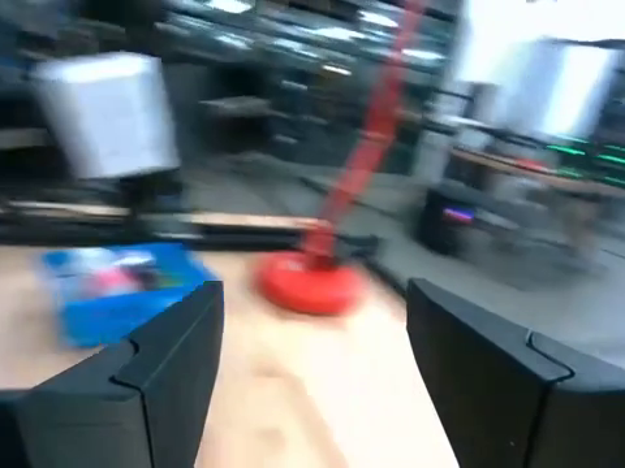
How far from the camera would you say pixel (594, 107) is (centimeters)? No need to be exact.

371 cm

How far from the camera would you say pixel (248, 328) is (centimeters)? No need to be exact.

48 cm

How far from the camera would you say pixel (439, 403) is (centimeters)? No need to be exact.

9 cm

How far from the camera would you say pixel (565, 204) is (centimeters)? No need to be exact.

345 cm

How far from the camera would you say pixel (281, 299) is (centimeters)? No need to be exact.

54 cm

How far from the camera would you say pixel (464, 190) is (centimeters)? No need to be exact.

369 cm

